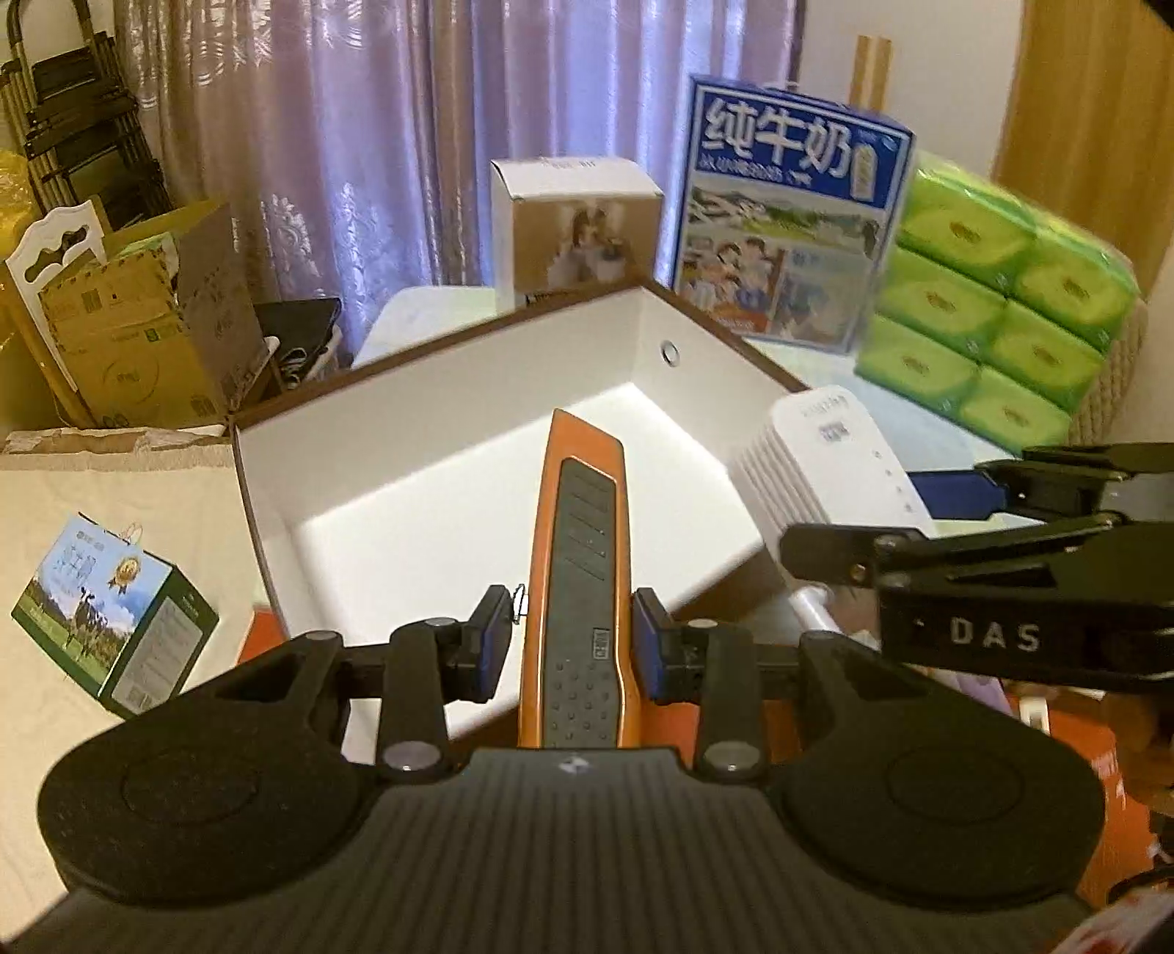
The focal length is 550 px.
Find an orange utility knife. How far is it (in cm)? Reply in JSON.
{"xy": [580, 697], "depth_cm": 12.5}
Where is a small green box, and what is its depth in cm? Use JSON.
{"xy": [939, 303], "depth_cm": 43.7}
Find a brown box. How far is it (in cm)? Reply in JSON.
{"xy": [152, 349], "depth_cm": 79.4}
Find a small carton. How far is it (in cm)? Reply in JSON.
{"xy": [572, 223], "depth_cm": 42.1}
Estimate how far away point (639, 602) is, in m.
0.133
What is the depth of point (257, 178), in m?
1.224
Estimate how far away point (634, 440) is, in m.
0.464
